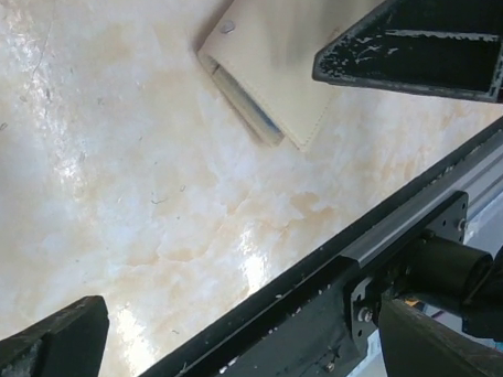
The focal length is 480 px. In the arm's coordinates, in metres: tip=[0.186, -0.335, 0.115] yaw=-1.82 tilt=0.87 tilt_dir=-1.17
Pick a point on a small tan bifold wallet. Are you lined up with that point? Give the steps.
Small tan bifold wallet: pixel (281, 21)
Spot straight below the gripper: (86, 230)
Error right in the image ≈ 0.121 m
Error up in the image ≈ 0.092 m
Image right, in the arm's axes = (cos(yaw), sin(yaw)) = (cos(-1.82), sin(-1.82)) = (-0.247, -0.969)
Image up, in the arm's axes = (-sin(yaw), cos(yaw)) = (0.969, -0.247)
Move = error right · image right + error up · image up = 0.121 · (-0.247, -0.969) + 0.092 · (0.969, -0.247) = (0.059, -0.140) m
Goal = tip + move = (0.186, -0.335) + (0.059, -0.140) = (0.245, -0.475) m
Length of the move = √(0.059² + (-0.140)²) = 0.152 m
Lined up (within 0.02 m)? 0.152 ≥ 0.02, so no
